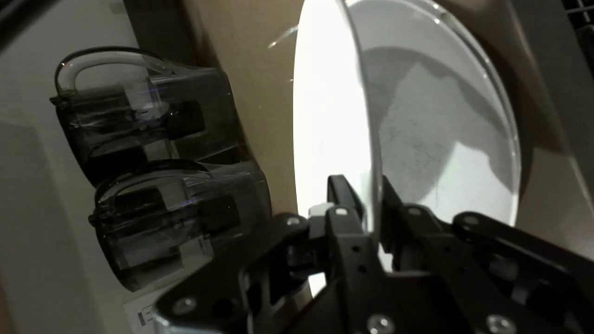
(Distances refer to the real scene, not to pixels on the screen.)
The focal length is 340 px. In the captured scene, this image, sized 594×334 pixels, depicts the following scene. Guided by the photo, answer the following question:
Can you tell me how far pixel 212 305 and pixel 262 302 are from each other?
0.025m

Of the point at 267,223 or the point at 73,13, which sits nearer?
the point at 267,223

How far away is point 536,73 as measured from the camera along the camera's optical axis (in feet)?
0.526

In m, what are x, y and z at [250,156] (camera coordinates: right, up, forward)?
(-0.086, 0.021, 0.596)

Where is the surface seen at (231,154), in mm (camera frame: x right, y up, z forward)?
(-128, 25, 641)

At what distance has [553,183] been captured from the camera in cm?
16.6

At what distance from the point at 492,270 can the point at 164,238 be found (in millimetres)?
487

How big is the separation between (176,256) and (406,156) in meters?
0.447

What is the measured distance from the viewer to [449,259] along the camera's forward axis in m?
0.094

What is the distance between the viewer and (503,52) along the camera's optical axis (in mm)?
169

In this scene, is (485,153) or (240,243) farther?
(485,153)

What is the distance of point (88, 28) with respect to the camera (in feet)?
2.187

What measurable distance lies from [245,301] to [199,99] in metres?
0.533

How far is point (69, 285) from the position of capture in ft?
1.965

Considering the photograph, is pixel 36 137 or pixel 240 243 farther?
pixel 36 137

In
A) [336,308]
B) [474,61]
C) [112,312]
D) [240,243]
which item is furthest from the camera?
[112,312]

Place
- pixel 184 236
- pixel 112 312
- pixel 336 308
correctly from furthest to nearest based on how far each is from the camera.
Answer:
pixel 112 312, pixel 184 236, pixel 336 308

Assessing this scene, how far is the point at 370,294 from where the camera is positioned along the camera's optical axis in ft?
0.255

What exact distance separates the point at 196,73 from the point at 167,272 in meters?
0.328

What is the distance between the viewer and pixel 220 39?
554 millimetres

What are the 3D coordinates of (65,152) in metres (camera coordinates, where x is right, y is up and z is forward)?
(-0.430, 0.028, 0.627)

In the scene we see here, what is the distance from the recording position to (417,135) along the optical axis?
0.204m

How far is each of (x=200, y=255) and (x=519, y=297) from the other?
0.549m
